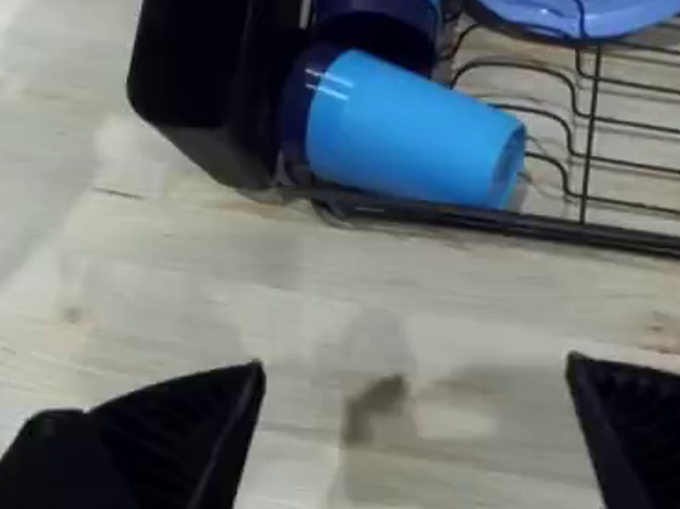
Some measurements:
What distance separates the blue cup seen at (392,135) from the camera?

347 millimetres

length the blue cup seen at (392,135) please

131 millimetres

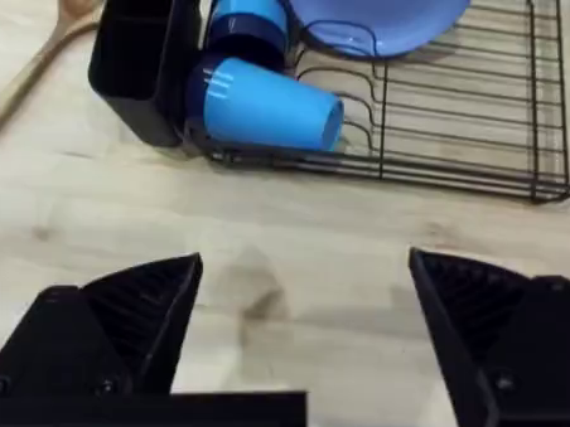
What distance separates the rack seen at (477,119) from the camera?

496 millimetres

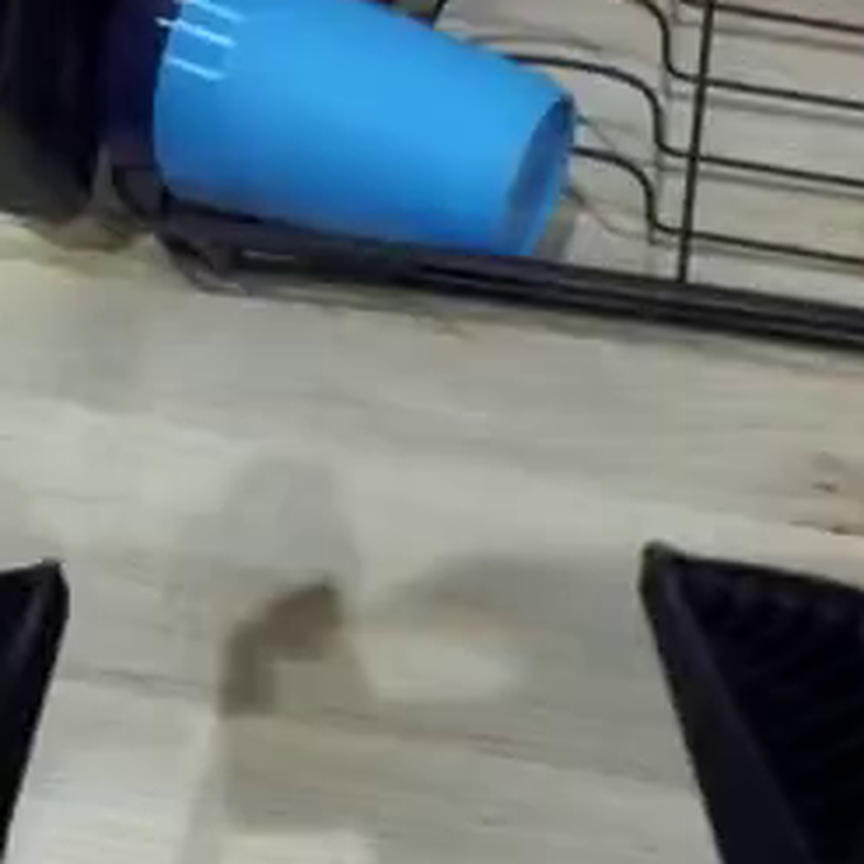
What distance separates the blue cup seen at (327,120) from the camera?

344 millimetres

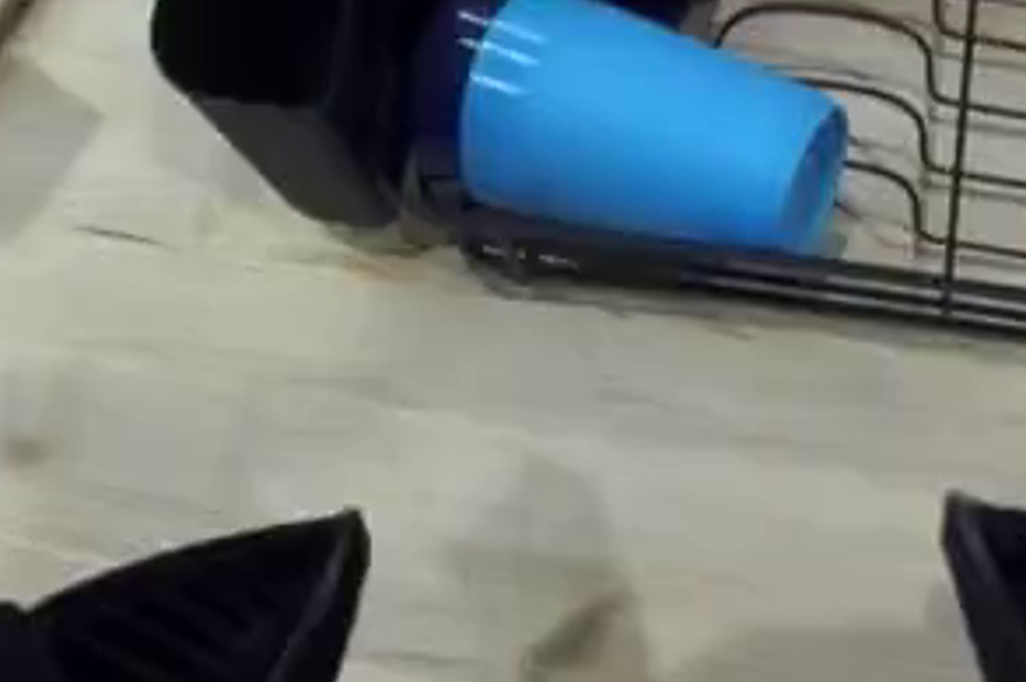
What distance separates the blue cup seen at (611,127) from the camera?

376 millimetres

